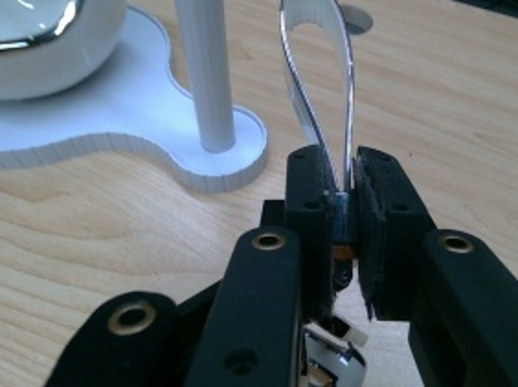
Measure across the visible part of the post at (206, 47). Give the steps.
Physical size ≈ 1.9 cm
Opposite edges: (184, 50), (227, 46)
Apparent size = sqrt((227 - 184)^2 + (50 - 46)^2) = 43 px
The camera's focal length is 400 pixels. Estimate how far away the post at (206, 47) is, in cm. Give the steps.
Distance from the camera = focal length * physical size / apparent size = 400 * 1.9 / 43 = 17.7 cm
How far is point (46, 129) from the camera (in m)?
0.234
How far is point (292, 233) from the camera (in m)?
0.075
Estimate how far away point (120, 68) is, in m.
0.273
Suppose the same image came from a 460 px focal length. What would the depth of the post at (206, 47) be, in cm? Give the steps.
Distance from the camera = focal length * physical size / apparent size = 460 * 1.9 / 43 = 20.3 cm
